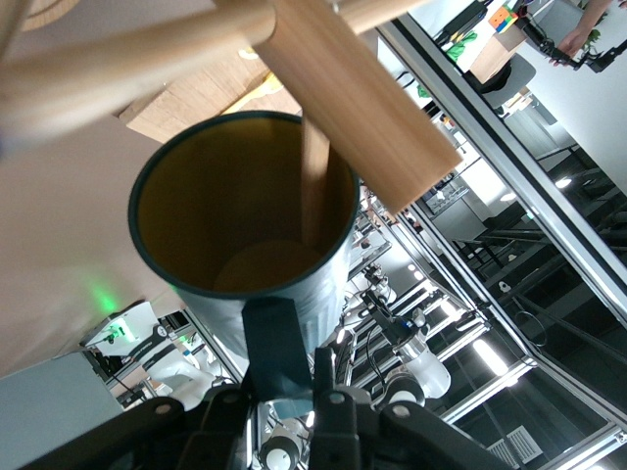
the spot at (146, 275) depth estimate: 102 cm
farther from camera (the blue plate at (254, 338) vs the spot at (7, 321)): no blue plate in this image
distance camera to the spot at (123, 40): 6 cm
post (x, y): (353, 109)
